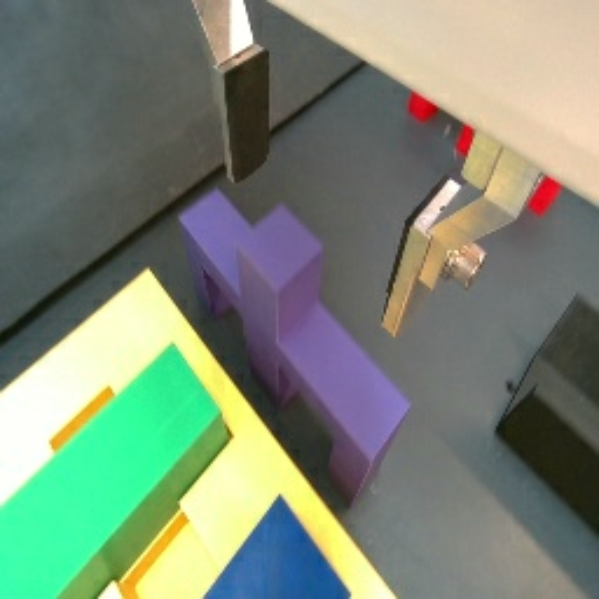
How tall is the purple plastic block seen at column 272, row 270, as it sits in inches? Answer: 4.0
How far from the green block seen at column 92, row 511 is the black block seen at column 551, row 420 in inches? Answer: 9.0
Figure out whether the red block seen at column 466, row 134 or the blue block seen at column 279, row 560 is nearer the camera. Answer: blue block
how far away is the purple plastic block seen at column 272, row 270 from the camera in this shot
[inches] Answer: 6.6
